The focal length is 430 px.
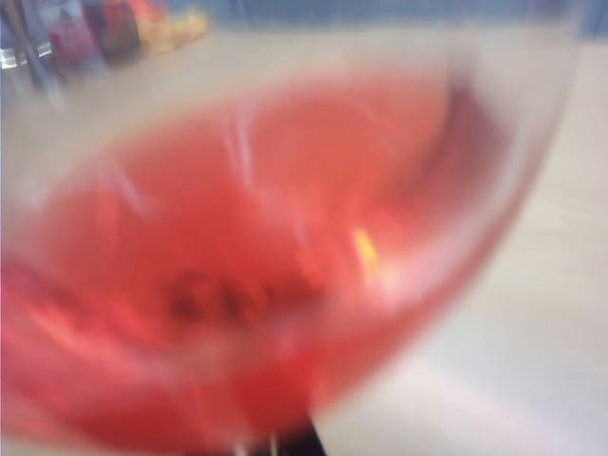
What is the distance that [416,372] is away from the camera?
6.93 inches

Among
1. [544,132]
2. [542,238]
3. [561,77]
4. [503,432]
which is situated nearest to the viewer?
[503,432]

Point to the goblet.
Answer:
(237, 265)

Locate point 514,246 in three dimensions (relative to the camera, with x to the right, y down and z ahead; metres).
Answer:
(0.107, 0.010, 0.226)

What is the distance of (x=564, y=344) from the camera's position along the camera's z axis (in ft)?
0.57

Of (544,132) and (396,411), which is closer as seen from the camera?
(396,411)

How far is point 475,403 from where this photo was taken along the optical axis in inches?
6.36

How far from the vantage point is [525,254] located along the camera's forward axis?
0.22m

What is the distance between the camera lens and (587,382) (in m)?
0.16

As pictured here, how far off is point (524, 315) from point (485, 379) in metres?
0.04

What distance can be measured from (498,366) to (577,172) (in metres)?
0.16

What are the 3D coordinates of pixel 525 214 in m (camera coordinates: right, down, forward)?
(0.122, -0.007, 0.245)

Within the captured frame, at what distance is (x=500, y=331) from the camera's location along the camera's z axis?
7.29 inches

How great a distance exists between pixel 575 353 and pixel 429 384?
58mm

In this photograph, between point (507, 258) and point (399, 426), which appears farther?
point (507, 258)

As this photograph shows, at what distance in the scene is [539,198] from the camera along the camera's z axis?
254 mm

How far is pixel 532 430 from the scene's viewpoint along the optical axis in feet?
0.49
